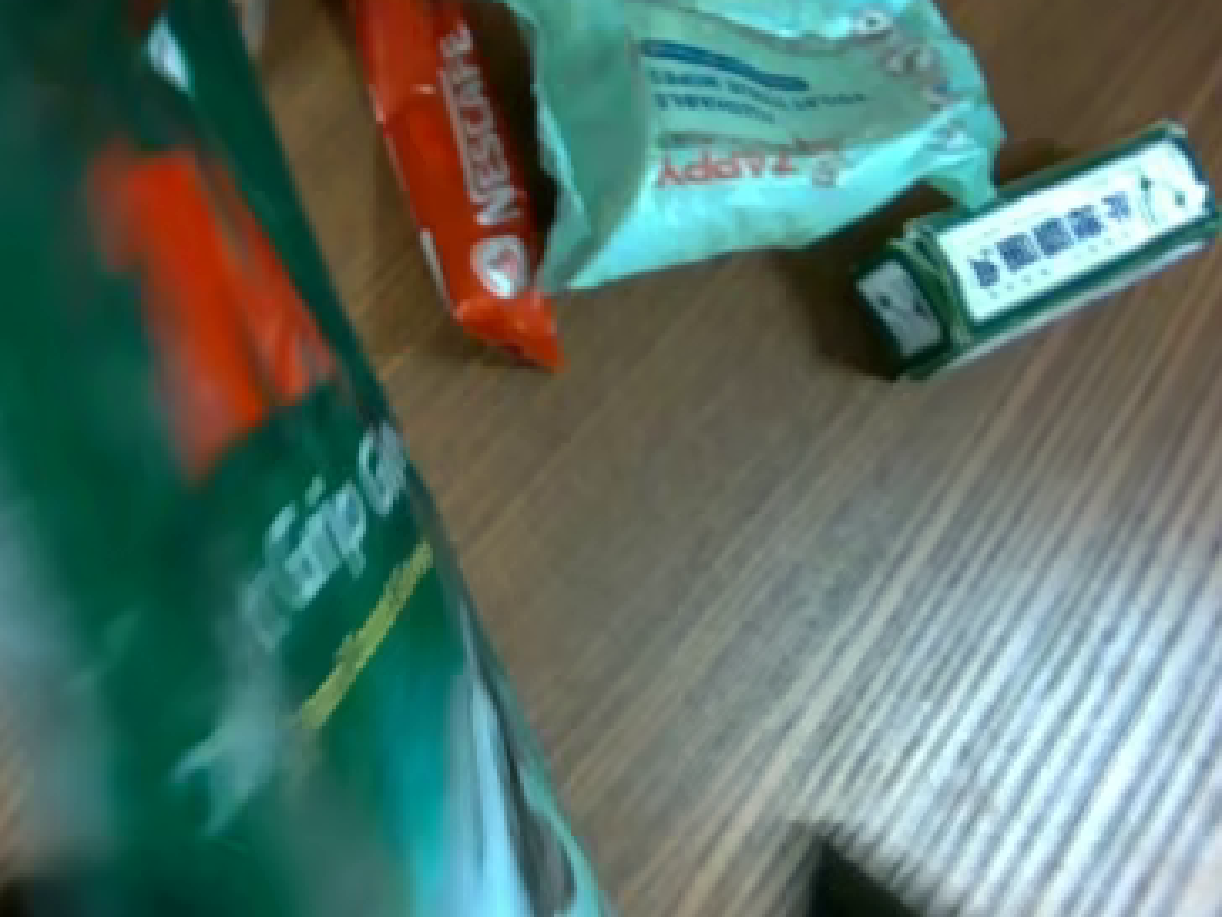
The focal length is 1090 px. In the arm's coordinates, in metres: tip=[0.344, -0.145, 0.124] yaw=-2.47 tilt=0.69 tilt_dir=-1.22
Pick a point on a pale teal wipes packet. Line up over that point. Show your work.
Pale teal wipes packet: at (750, 105)
Spot straight below the gripper: (290, 780)
Gap right in the picture: about 0.092 m
Gap up in the picture: about 0.146 m
Picture right, in the arm's axes = (cos(yaw), sin(yaw)) = (cos(-2.47), sin(-2.47)) = (-0.783, -0.622)
Picture up, in the arm's axes = (-sin(yaw), cos(yaw)) = (0.622, -0.783)
Move = gap right * picture right + gap up * picture up = 0.092 * (-0.783, -0.622) + 0.146 * (0.622, -0.783) = (0.019, -0.172) m
Target = tip + move = (0.344, -0.145) + (0.019, -0.172) = (0.363, -0.317) m
Length of the move = sqrt(0.019^2 + (-0.172)^2) = 0.173 m
Already lined up (within 0.02 m)? 0.173 >= 0.02, so no
